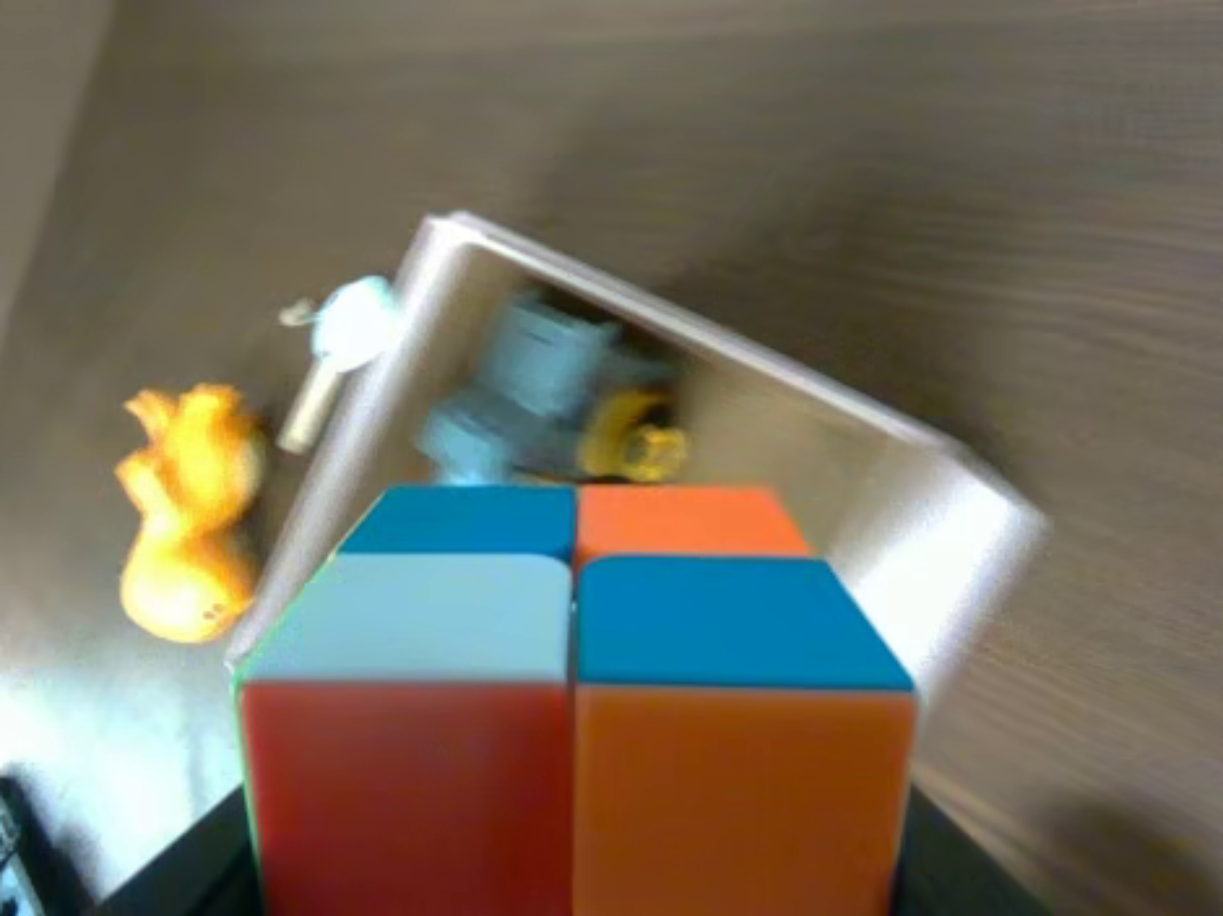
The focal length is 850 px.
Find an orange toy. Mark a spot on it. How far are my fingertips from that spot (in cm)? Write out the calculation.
Where the fingertips would meet: pixel (544, 775), depth ~ 9.5 cm
Orange toy: pixel (186, 477), depth ~ 48.2 cm
Ahead = object depth - fingertip depth = 48.2 - 9.5 = 38.7 cm
Right of the fingertips ~ -20.6 cm
Down from the fingertips ~ -2.8 cm
Total distance = sqrt(ahead**2 + right**2 + down**2) = sqrt(38.7**2 + (-20.6)**2 + (-2.8)**2) = 43.9 cm
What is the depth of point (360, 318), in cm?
47.3
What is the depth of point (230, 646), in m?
0.505
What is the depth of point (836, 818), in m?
0.065
